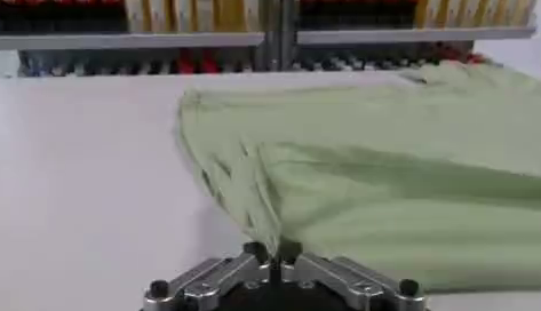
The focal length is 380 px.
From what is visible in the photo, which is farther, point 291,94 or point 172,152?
point 291,94

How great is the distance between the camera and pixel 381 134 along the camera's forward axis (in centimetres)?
39.1

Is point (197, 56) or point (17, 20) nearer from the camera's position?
point (17, 20)

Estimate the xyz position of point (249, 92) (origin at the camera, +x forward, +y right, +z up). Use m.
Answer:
(0.495, -0.028, 0.083)

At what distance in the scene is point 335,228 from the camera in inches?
9.21

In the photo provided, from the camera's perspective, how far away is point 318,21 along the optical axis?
1.288m

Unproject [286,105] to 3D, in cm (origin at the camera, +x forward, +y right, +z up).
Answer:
(45.2, 1.8, 5.9)

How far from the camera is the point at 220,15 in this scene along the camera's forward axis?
1215 millimetres

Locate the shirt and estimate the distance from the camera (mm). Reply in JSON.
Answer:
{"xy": [431, 169], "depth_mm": 315}

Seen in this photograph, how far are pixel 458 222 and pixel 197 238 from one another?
0.574ft

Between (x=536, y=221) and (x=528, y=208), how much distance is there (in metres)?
0.016

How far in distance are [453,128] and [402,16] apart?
107.3 centimetres

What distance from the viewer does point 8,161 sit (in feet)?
1.038

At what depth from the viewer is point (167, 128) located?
389mm

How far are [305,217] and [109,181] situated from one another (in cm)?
16.4

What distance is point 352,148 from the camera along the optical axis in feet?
1.122

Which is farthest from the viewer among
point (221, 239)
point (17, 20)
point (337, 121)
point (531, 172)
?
point (17, 20)

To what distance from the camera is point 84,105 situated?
0.432 m
